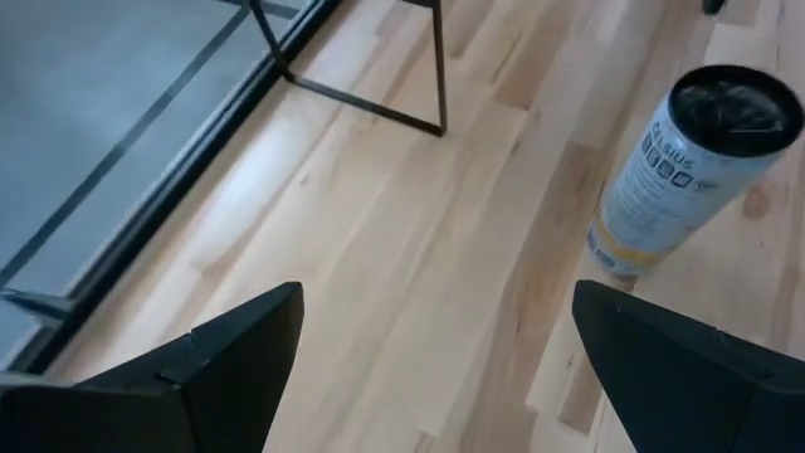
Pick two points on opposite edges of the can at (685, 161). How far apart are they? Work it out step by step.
Real size ≈ 15.5 cm
Edge pixels: (593, 254), (771, 76)
Size in the image = √((771 - 593)² + (254 - 76)²) = 252 px
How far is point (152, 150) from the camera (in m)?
1.631
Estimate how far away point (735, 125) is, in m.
0.183
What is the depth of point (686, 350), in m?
0.069
